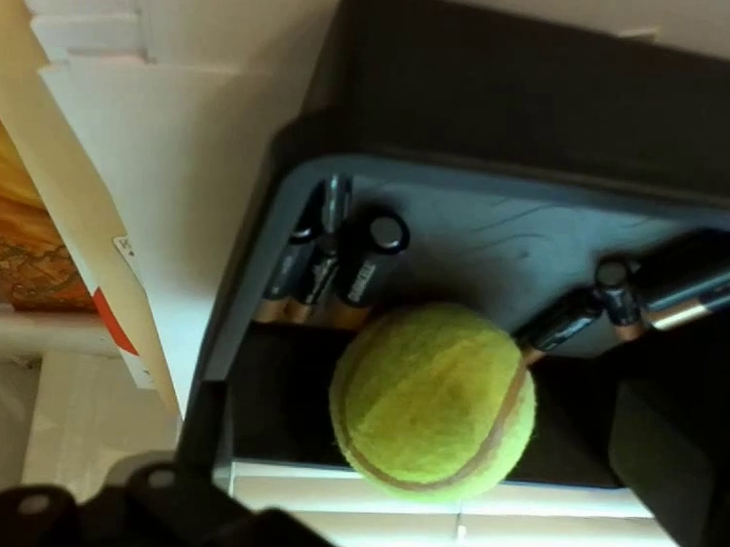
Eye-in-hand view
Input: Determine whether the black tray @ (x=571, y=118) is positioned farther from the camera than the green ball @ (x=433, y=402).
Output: no
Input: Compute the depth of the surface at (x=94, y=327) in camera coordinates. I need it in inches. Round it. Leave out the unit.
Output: 15
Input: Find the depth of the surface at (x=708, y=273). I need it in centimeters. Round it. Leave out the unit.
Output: 20
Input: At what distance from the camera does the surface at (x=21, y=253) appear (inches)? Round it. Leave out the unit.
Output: 13
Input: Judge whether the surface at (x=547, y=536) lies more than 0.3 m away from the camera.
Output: yes
